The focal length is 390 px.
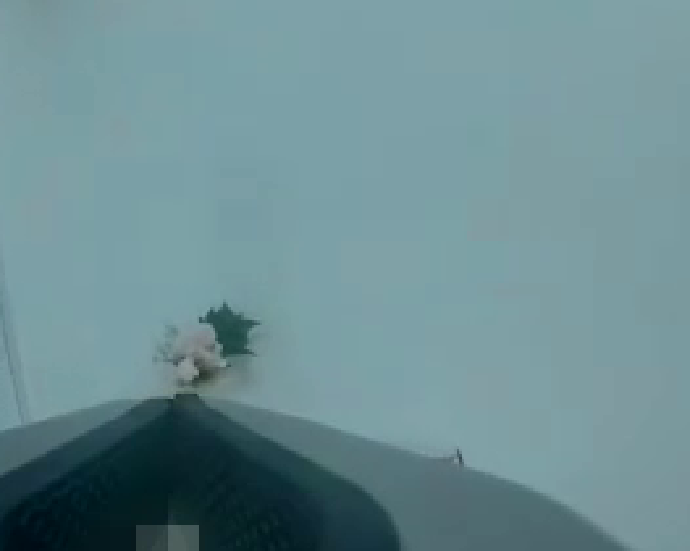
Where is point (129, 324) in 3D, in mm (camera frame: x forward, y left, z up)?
(985, 570, -154)

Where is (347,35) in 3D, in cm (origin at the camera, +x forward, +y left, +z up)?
(78.3, -3.7, 50.3)

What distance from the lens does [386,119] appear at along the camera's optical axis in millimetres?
797

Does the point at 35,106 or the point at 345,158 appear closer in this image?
the point at 345,158

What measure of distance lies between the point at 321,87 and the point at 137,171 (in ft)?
1.75

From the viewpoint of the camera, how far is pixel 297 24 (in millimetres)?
796

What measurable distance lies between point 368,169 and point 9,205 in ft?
3.19

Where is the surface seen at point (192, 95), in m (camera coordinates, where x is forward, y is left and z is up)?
(0.869, 0.355, 0.447)

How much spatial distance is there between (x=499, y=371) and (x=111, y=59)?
1.25 meters

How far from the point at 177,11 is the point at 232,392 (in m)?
1.01

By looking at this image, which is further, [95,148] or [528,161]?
[95,148]

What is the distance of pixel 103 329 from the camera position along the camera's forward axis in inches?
39.67

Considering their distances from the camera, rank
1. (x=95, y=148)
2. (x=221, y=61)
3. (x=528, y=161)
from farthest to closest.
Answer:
(x=95, y=148)
(x=221, y=61)
(x=528, y=161)

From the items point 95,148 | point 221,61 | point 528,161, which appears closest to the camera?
point 528,161

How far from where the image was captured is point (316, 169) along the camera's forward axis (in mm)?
840

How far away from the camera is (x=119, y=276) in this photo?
0.98m

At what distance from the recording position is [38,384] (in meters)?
0.88

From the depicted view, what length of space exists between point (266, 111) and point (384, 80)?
0.27 metres

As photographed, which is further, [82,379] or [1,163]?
[82,379]

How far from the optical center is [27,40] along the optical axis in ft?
2.88

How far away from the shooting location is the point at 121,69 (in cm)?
89.8

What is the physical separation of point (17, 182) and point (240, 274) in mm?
732

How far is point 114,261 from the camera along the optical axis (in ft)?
3.20
